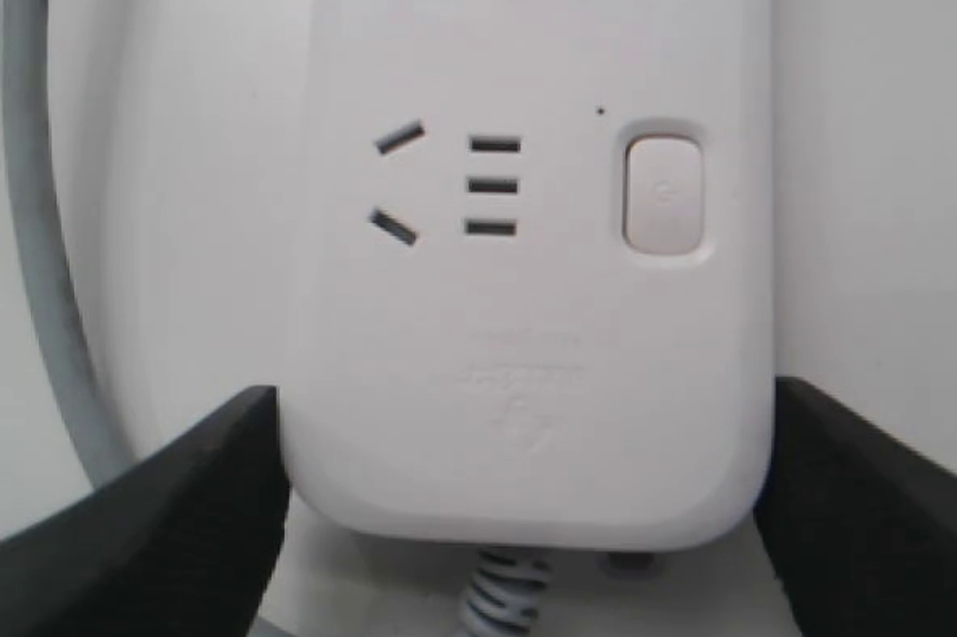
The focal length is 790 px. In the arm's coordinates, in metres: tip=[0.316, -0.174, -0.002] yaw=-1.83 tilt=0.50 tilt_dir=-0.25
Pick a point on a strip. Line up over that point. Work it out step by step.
Strip: at (518, 314)
Spot straight below the gripper: (525, 472)
Gap right in the picture ≈ -0.001 m
Gap up in the picture ≈ 0.023 m
Picture right, in the arm's axes = (cos(yaw), sin(yaw)) = (cos(-1.83), sin(-1.83)) = (-0.256, -0.967)
Picture up, in the arm's axes = (-sin(yaw), cos(yaw)) = (0.967, -0.256)
Move = gap right * picture right + gap up * picture up = -0.001 * (-0.256, -0.967) + 0.023 * (0.967, -0.256) = (0.022, -0.005) m
New position = tip + move = (0.316, -0.174) + (0.022, -0.005) = (0.338, -0.179) m
Length of the move = sqrt(0.022^2 + (-0.005)^2) = 0.023 m
Lined up before moving (within 0.02 m)? 0.023 >= 0.02, so no
